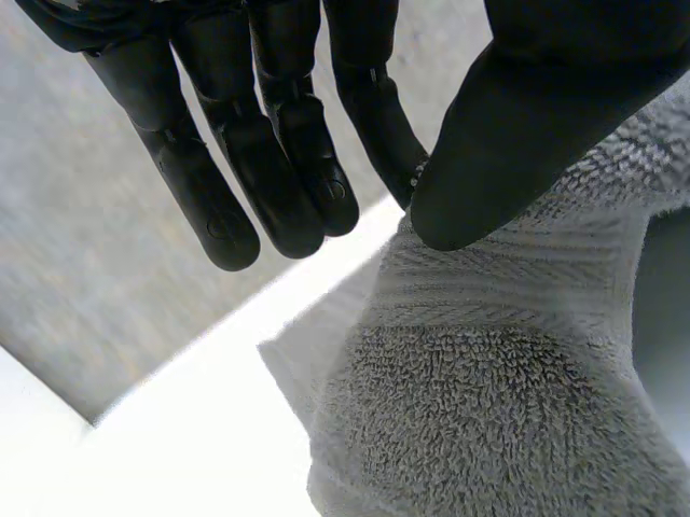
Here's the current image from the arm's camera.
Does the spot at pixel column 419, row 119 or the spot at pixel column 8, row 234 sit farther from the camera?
the spot at pixel column 419, row 119
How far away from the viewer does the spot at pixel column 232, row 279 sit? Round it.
61 centimeters
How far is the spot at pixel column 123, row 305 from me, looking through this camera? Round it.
58 centimeters
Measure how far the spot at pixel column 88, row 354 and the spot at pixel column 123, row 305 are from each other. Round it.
8 centimeters
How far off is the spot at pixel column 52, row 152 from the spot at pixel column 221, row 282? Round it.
26 centimeters
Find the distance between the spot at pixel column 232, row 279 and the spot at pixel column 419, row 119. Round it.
37 centimeters
